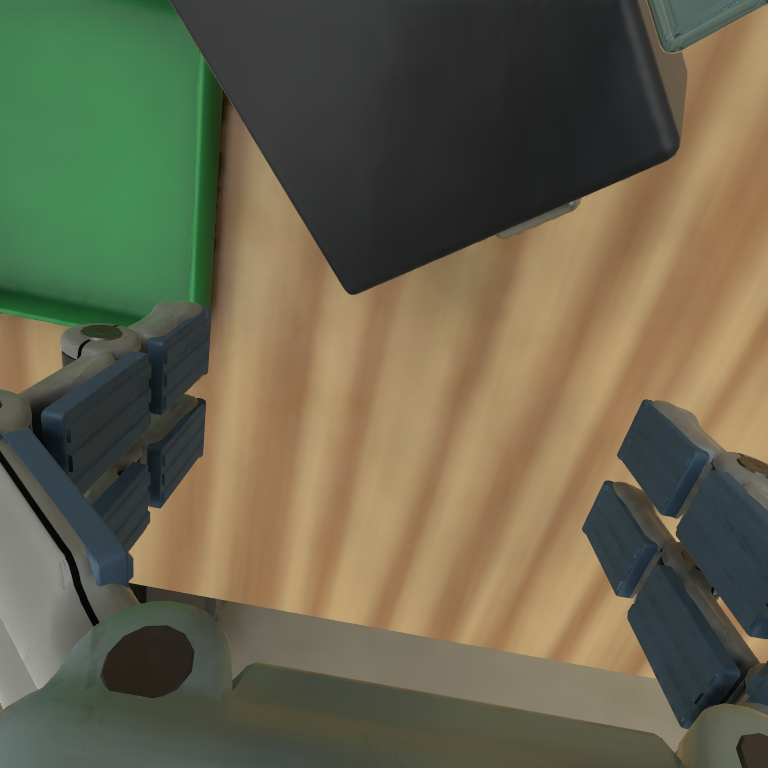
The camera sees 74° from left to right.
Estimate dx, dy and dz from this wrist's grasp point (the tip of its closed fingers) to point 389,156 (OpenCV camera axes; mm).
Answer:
(-7, -47, -71)

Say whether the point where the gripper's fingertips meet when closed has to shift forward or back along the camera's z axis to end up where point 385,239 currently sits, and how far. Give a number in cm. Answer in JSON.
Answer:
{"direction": "back", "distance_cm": 6.2}

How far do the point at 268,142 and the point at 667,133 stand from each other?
0.196ft

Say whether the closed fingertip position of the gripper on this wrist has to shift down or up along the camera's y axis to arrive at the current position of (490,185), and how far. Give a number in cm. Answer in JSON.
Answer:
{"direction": "up", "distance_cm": 4.1}

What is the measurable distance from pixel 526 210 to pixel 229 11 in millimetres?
53

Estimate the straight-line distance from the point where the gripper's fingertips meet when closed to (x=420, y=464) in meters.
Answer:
0.167

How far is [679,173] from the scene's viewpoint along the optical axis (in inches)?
9.30

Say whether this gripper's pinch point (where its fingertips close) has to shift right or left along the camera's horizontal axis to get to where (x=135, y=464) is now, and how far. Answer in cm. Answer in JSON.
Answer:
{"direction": "left", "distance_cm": 6.5}

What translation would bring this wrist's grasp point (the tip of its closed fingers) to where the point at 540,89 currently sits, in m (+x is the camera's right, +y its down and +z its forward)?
(0.011, -0.050, -0.085)

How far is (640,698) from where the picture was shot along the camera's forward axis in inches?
55.11

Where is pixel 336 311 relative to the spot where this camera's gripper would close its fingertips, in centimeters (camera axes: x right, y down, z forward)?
(-3.4, -5.2, 12.4)

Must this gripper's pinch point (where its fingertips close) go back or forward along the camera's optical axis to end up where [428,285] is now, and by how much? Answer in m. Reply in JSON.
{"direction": "forward", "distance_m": 0.116}

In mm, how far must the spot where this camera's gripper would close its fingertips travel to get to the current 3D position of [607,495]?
61

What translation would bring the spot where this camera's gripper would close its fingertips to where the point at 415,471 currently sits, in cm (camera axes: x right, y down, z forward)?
(1.1, 4.2, 16.4)

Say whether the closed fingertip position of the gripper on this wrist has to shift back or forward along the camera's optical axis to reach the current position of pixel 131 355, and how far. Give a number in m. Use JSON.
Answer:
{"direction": "back", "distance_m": 0.046}

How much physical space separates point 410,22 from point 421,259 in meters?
0.033

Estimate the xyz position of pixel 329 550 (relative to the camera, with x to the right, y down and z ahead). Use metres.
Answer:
(-0.037, 0.113, 0.342)

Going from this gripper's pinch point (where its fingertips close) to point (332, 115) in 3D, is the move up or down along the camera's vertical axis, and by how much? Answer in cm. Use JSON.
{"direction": "up", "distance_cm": 5.4}

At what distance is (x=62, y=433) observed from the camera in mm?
81

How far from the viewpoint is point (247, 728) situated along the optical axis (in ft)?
0.139
